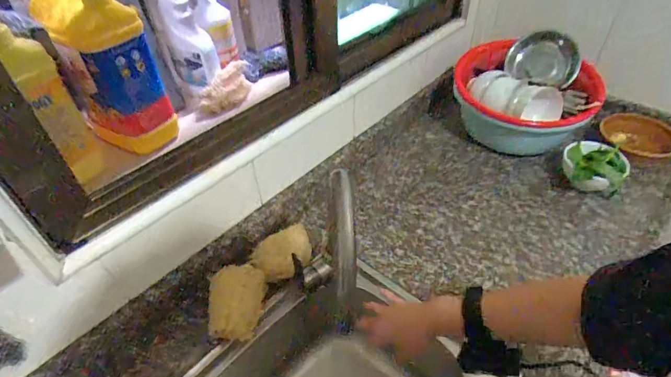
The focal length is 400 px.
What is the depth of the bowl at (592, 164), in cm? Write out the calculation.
Edges: (562, 167), (630, 167)
True size ≈ 13.3 cm
Apparent size = 630 - 562 = 68 px
Depth = focal length × true size / apparent size = 400 × 13.3 / 68 = 78.2 cm
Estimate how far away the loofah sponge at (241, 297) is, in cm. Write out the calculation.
Edges: (240, 265), (240, 340)
True size ≈ 11.6 cm
Apparent size = 340 - 265 = 75 px
Depth = focal length × true size / apparent size = 400 × 11.6 / 75 = 61.9 cm
